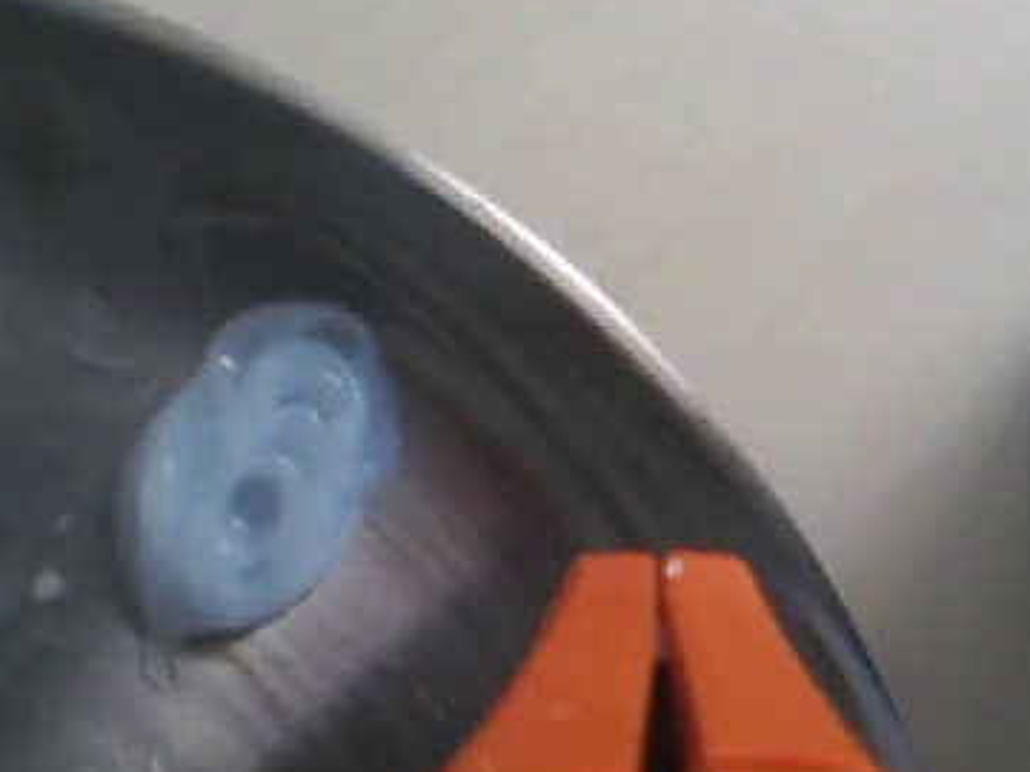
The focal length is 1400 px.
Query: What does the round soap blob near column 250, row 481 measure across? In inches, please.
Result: 0.9 inches
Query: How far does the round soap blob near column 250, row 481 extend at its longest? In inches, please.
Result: 1.4 inches
